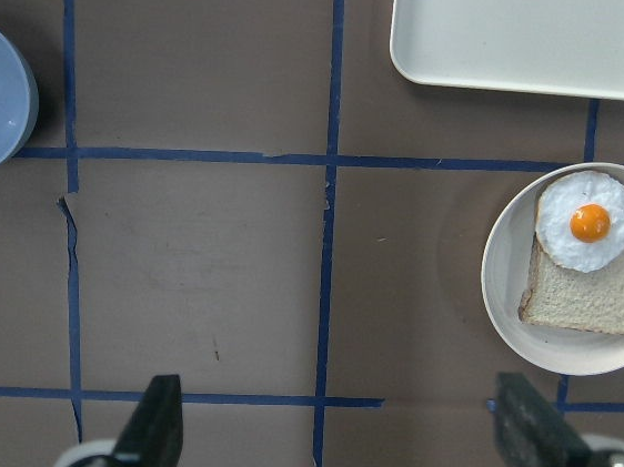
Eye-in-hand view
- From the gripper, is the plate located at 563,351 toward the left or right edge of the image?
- right
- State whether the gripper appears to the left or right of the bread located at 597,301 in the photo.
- left
